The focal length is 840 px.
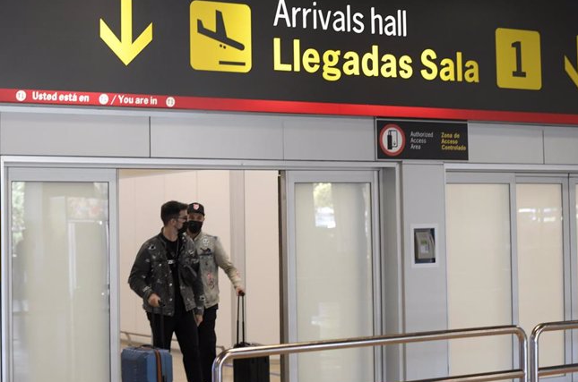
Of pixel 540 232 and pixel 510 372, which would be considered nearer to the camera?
pixel 510 372

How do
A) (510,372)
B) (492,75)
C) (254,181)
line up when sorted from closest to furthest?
1. (510,372)
2. (492,75)
3. (254,181)

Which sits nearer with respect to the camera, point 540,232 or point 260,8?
point 260,8

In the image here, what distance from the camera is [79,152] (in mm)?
5953

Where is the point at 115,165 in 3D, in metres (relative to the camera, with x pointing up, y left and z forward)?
(0.18, 1.27, 6.16)

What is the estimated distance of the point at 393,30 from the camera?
22.9ft

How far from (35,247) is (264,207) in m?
4.10

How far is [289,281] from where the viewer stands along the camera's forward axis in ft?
22.2

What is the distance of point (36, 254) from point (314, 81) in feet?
8.14

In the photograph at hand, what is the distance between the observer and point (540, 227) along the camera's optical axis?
7.95 m

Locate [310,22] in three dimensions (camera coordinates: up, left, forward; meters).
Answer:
(1.33, -0.17, 6.69)

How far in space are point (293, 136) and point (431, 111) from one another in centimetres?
126

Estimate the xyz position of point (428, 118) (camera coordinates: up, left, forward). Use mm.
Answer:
(607, -1168, 7064)

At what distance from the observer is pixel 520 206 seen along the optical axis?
25.8 ft

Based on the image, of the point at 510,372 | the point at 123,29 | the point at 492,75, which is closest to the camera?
the point at 510,372

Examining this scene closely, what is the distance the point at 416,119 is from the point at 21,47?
3170mm

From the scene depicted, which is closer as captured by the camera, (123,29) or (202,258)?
(123,29)

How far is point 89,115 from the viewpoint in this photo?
5.99m

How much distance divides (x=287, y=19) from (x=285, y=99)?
0.64m

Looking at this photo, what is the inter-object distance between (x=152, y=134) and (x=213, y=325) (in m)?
2.08

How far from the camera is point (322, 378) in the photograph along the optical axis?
6.97 meters

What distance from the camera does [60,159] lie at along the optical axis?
19.4 ft

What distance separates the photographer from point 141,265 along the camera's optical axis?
6.65 metres
